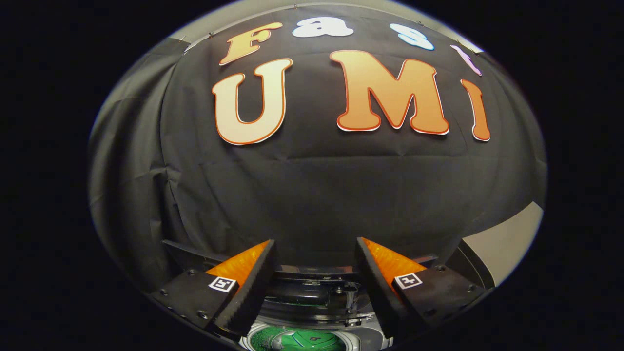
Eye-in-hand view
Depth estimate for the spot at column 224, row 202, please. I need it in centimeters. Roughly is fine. About 55 centimeters.
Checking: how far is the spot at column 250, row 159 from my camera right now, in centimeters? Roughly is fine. About 48 centimeters.
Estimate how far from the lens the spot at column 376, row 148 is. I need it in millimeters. About 404 millimeters.
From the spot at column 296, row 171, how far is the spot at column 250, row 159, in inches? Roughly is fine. About 6 inches.
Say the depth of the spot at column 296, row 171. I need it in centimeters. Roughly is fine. About 46 centimeters.
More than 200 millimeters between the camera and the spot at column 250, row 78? Yes.
